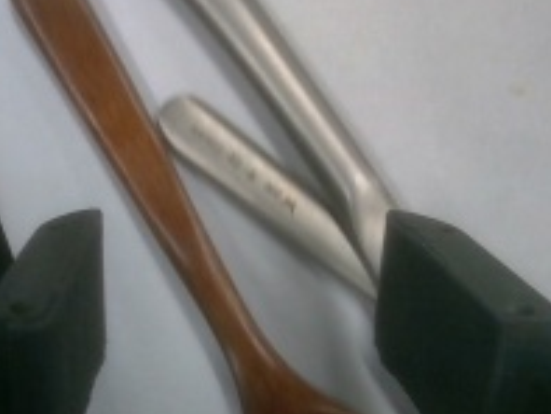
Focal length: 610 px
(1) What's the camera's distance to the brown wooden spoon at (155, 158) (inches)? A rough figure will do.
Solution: 5 in.
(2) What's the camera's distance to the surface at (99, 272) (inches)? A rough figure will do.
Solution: 4 in.
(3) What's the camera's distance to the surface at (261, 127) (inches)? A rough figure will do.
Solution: 6 in.
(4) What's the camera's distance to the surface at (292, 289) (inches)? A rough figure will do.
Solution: 5 in.
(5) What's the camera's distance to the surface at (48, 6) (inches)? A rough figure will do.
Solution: 5 in.
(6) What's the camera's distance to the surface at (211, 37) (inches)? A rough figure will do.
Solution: 6 in.
